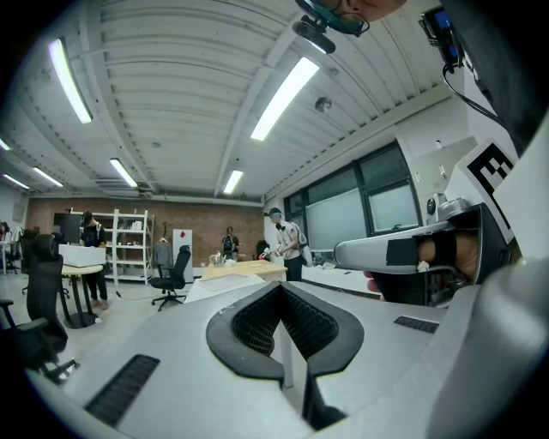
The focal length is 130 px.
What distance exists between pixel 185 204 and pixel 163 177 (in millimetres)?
1183

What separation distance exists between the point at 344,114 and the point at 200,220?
15.322ft

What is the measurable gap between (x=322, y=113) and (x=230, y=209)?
13.255ft

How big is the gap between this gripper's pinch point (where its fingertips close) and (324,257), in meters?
3.324

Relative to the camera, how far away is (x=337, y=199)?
281.3cm

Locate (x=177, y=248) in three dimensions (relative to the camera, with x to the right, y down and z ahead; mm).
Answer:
(-2758, 826, 2954)

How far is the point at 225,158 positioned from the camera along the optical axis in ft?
7.488

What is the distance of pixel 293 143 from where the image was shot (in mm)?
2292

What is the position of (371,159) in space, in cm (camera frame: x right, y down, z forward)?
(185.6, -116.1, 214.5)

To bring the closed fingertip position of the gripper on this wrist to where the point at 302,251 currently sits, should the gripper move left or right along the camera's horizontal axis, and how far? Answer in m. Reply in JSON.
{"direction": "right", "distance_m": 0.347}

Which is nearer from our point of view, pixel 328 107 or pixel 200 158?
pixel 328 107

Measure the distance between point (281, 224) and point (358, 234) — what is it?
1.628 m

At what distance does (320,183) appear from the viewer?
10.823 feet

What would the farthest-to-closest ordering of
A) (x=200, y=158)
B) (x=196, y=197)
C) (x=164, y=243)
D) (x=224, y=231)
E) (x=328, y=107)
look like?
(x=224, y=231), (x=196, y=197), (x=164, y=243), (x=200, y=158), (x=328, y=107)

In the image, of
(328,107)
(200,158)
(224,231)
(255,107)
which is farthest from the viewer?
(224,231)

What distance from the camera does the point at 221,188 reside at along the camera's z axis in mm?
3969

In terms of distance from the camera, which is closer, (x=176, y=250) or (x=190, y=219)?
(x=176, y=250)

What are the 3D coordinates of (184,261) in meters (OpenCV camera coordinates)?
(-1.740, 0.803, 2.037)

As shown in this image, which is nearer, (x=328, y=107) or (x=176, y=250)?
(x=328, y=107)

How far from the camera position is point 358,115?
1.542 m

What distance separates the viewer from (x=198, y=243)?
12.464ft

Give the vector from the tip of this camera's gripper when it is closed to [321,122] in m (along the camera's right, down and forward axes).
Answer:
(0.674, -1.600, 1.653)

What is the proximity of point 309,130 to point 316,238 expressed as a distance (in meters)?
2.515

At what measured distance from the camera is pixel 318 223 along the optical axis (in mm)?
3289

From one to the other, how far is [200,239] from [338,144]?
461.9cm

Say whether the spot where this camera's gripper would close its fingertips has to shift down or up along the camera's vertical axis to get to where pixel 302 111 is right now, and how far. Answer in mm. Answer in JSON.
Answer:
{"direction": "up", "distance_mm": 1610}

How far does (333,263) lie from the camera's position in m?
2.866
